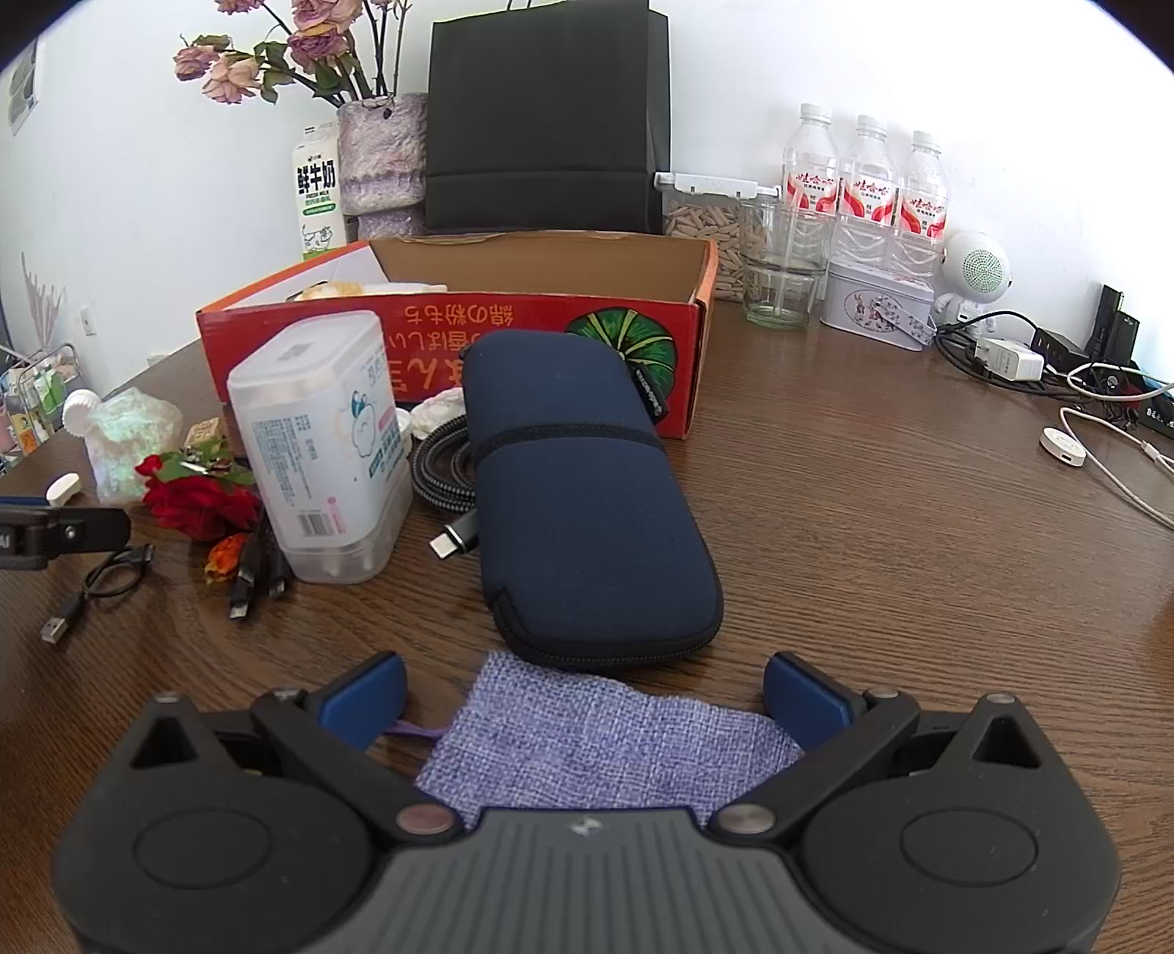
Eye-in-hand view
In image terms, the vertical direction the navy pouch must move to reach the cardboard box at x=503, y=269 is up.
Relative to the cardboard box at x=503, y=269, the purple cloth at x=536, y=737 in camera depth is closer.
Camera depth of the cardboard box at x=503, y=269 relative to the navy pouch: farther.
